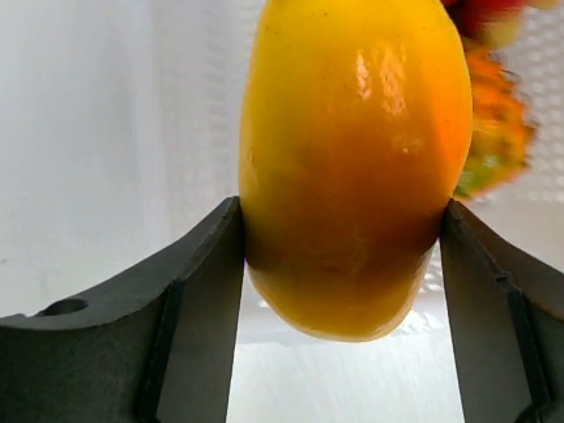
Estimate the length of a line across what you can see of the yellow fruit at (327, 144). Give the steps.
Real size ≈ 5.8 cm
Edges: (240, 128), (461, 169)
Size in the image = √((461 − 240)² + (169 − 128)²) = 225 px
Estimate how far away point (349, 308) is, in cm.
13.9
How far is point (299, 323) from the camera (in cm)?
14.6
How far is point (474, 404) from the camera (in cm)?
10.6
